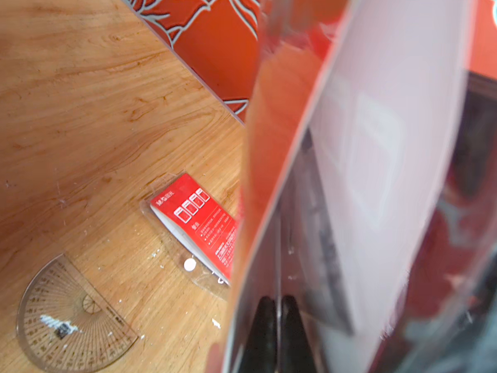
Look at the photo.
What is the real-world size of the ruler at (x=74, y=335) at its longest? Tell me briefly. Around 86 mm, longest side.
